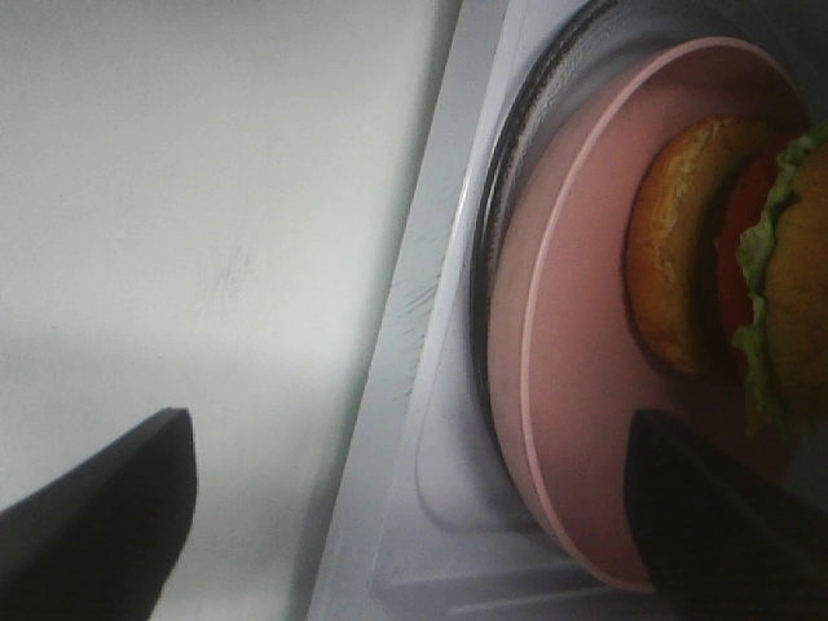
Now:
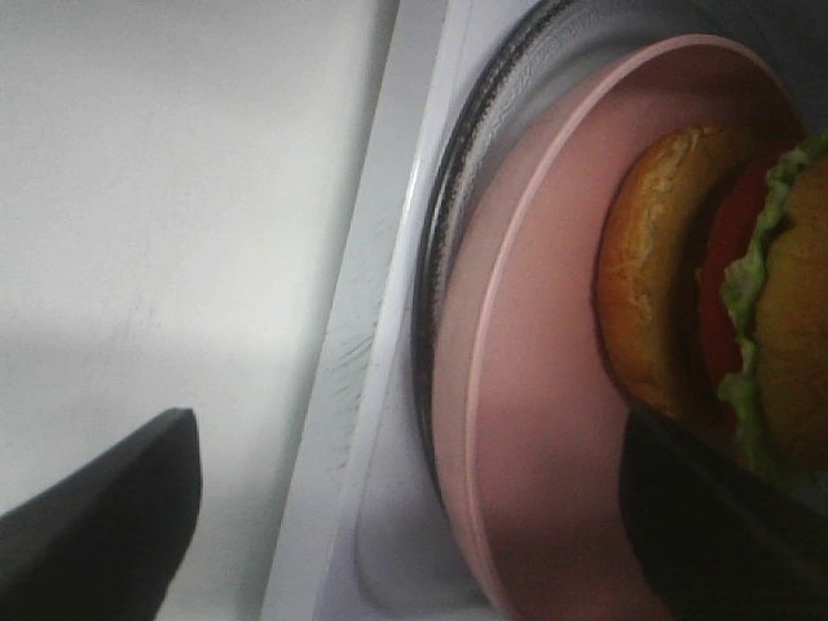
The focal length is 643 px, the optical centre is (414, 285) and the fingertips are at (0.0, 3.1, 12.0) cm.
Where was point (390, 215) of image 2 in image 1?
[452, 184]
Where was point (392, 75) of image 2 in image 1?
[456, 62]
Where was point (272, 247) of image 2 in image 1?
[345, 213]
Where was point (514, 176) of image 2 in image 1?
[560, 156]
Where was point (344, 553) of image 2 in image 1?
[408, 469]
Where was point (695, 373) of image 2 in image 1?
[711, 329]
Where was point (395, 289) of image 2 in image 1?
[456, 246]
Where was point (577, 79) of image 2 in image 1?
[614, 73]
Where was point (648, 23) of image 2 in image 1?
[675, 26]
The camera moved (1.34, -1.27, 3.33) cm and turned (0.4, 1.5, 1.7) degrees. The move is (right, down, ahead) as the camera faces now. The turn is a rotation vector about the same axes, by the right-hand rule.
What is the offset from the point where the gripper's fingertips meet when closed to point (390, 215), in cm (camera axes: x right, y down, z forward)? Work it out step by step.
Same point in image 1: (452, 184)
Lens distortion: small
Corrected for the turn = (452, 184) rotated by (-0.4, -1.5, -1.7) degrees = (432, 188)
Shift in x = 432 - 390 = 42 px
Pixels from centre = 432 - 414 = 18 px
Depth = (focal length * move right - pixels from centre * move ahead) / shift = (643 * 1.34 - 18 * 3.33) / 42 = (861.62 - 59.94) / 42 = 801.68 / 42 = 19.1 cm
Right of the camera = (x - centre x) * depth / focal length = (390 - 414) * 19.1 / 643 = -0.7 cm
Down from the camera = (y - centre y) * depth / focal length = (215 - 285) * 19.1 / 643 = -2.1 cm
From the fingertips = (right, down, depth) - fingertips = (-0.7, -2.1, 19.1) - (0.0, 3.1, 12.0) = (-0.7, -5.2, 7.1) cm
If I closed now, would that point be between the fingertips? no
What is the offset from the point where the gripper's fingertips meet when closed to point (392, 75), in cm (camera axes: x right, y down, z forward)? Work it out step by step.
Same point in image 1: (456, 62)
Lens distortion: small
Corrected for the turn = (456, 62) rotated by (-0.4, -1.5, -1.7) degrees = (433, 66)
Shift in x = 433 - 392 = 41 px
Pixels from centre = 433 - 414 = 19 px
Depth = (focal length * move right - pixels from centre * move ahead) / shift = (643 * 1.34 - 19 * 3.33) / 41 = (861.62 - 63.27) / 41 = 798.35 / 41 = 19.5 cm
Right of the camera = (x - centre x) * depth / focal length = (392 - 414) * 19.5 / 643 = -0.7 cm
Down from the camera = (y - centre y) * depth / focal length = (75 - 285) * 19.5 / 643 = -6.4 cm
From the fingertips = (right, down, depth) - fingertips = (-0.7, -6.4, 19.5) - (0.0, 3.1, 12.0) = (-0.7, -9.5, 7.5) cm
If I closed now, would that point be between the fingertips? no
